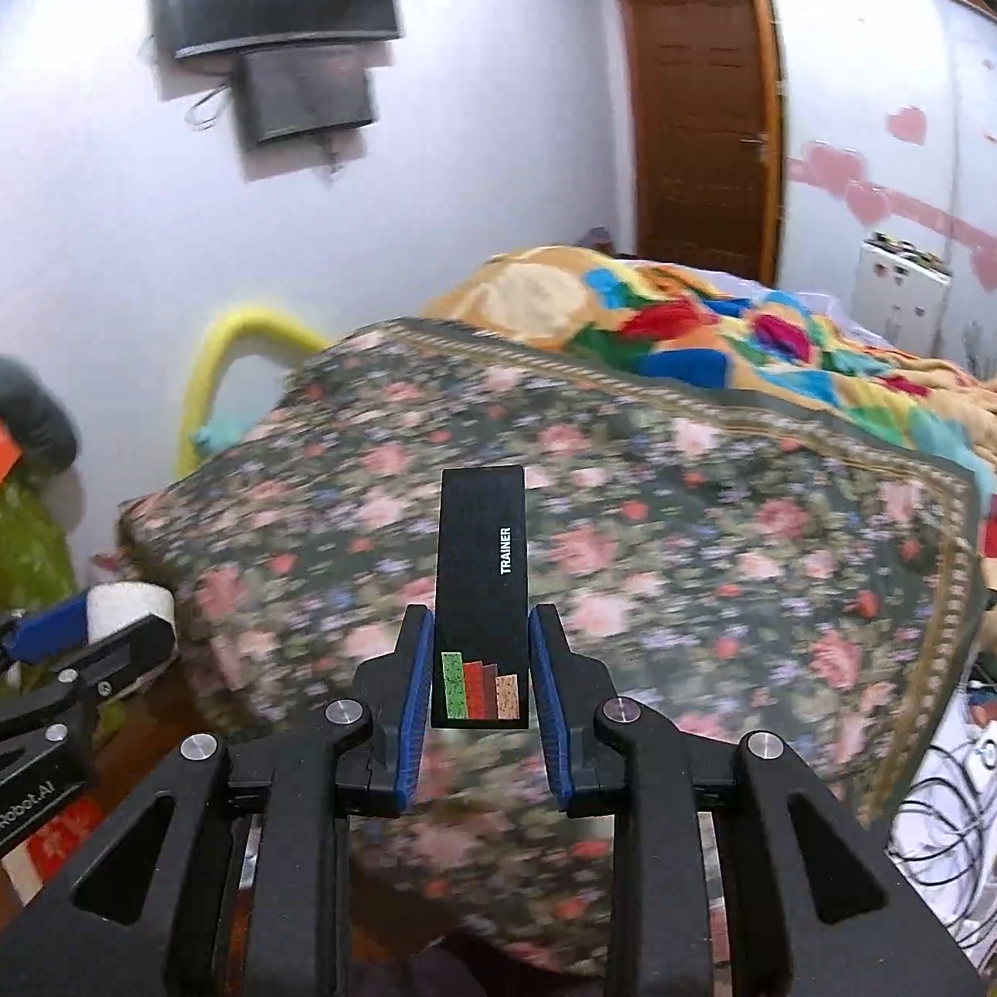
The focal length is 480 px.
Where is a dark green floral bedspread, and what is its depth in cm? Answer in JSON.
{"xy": [755, 563], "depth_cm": 40.7}
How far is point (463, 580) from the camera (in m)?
0.120
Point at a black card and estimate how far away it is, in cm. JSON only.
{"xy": [481, 660], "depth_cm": 10.9}
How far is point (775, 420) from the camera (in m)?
0.465
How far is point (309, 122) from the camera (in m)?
0.897
